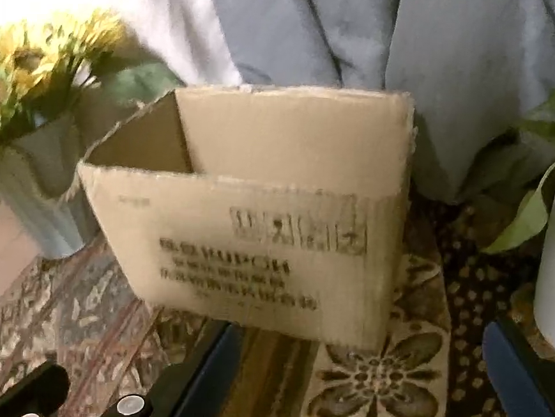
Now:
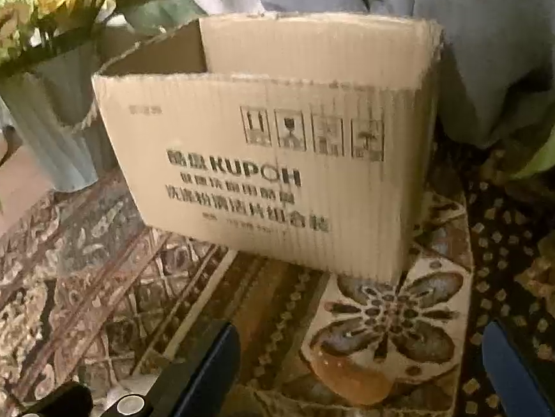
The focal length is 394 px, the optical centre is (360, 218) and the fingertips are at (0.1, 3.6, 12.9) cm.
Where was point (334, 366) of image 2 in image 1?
out of view
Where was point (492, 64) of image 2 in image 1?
[463, 130]
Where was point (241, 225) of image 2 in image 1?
[233, 303]
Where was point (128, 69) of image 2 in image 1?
[112, 155]
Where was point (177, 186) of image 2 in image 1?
[170, 268]
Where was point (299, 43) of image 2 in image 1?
[276, 117]
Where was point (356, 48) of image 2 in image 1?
[331, 122]
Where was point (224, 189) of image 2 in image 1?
[216, 274]
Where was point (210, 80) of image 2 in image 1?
[198, 181]
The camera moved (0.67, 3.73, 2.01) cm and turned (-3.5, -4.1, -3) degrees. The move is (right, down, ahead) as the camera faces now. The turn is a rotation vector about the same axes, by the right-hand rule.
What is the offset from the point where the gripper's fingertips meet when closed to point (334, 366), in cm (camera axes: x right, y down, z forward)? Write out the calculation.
Match in image 1: out of view, so can't triangulate
Depth ≈ 22.7 cm
Right of the camera ≈ -1.5 cm
Down from the camera ≈ 9.0 cm
From the fingertips = (right, down, depth) - fingertips = (-1.5, 9.0, 22.7) - (0.1, 3.6, 12.9) = (-1.6, 5.4, 9.8) cm
If I closed now, would that point be between the fingertips? no
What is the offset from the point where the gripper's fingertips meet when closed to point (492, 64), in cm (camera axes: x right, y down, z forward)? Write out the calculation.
Match in image 1: (463, 130)
Lens distortion: too large to triangulate
Depth ≈ 29.4 cm
Right of the camera ≈ 10.9 cm
Down from the camera ≈ -12.6 cm
From the fingertips = (right, down, depth) - fingertips = (10.9, -12.6, 29.4) - (0.1, 3.6, 12.9) = (10.8, -16.2, 16.5) cm
If I closed now, would that point be between the fingertips? no
